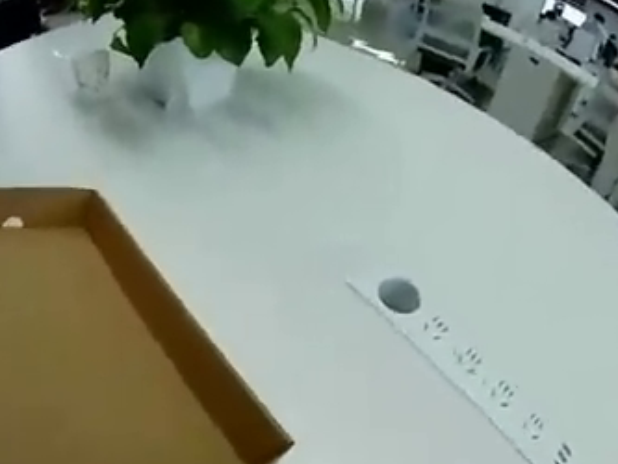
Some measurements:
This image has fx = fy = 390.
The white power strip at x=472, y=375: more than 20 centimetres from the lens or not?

yep

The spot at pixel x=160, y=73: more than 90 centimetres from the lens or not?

nope

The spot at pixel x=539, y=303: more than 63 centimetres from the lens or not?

nope

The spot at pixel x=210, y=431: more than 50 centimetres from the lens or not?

nope

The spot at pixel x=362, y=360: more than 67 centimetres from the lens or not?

nope

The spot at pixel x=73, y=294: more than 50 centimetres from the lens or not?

nope

